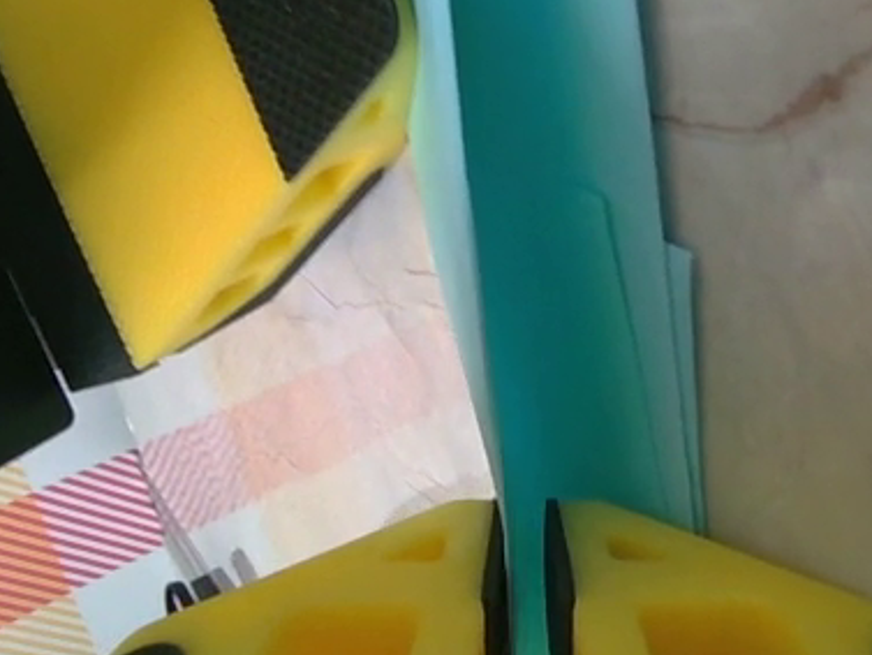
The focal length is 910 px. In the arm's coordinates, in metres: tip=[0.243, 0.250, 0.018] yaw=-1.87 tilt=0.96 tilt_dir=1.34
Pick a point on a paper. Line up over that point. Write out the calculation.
Paper: pixel (535, 107)
Going straight down, the gripper lands at: (526, 545)
Offset right in the picture ≈ -0.007 m
Offset up in the picture ≈ 0.045 m
Picture right, in the arm's axes = (cos(yaw), sin(yaw)) = (cos(-1.87), sin(-1.87)) = (-0.295, -0.956)
Picture up, in the arm's axes = (-sin(yaw), cos(yaw)) = (0.956, -0.295)
Move = offset right × picture right + offset up × picture up = -0.007 × (-0.295, -0.956) + 0.045 × (0.956, -0.295) = (0.045, -0.007) m
Goal = tip + move = (0.243, 0.250) + (0.045, -0.007) = (0.288, 0.243) m
Distance to move = √(0.045² + (-0.007)²) = 0.046 m
Lined up before the move (within 0.02 m)? 0.046 ≥ 0.02, so no
